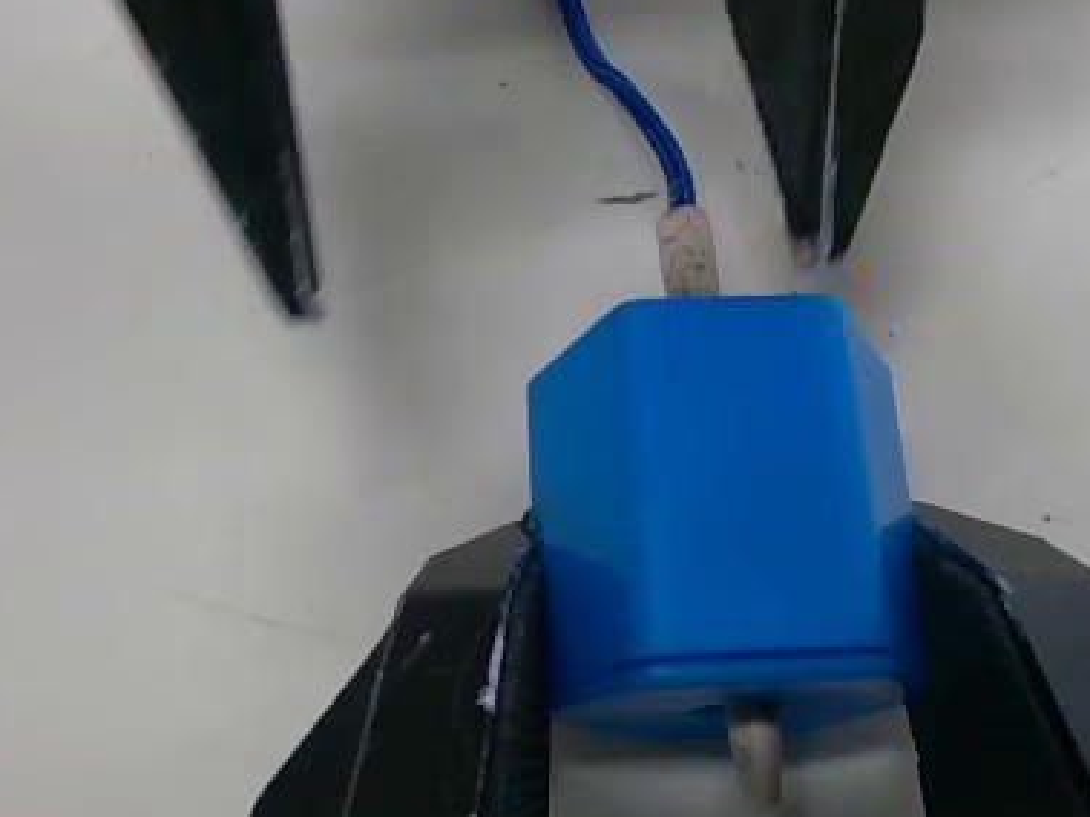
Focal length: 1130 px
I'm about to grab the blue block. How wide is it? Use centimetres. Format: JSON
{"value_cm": 3.0}
